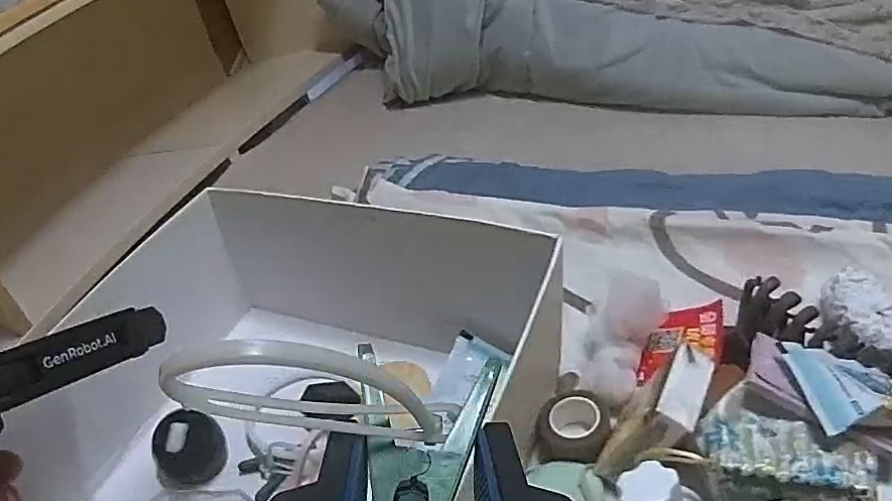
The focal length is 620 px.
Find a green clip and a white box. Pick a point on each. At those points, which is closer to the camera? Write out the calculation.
Green clip: pixel (407, 473), depth ≈ 11.6 cm
White box: pixel (240, 264), depth ≈ 47.1 cm
Depths: 11.6 < 47.1
Answer: green clip
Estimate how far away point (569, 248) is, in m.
0.480
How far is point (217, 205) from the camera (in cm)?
43.9
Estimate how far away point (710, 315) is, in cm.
37.9
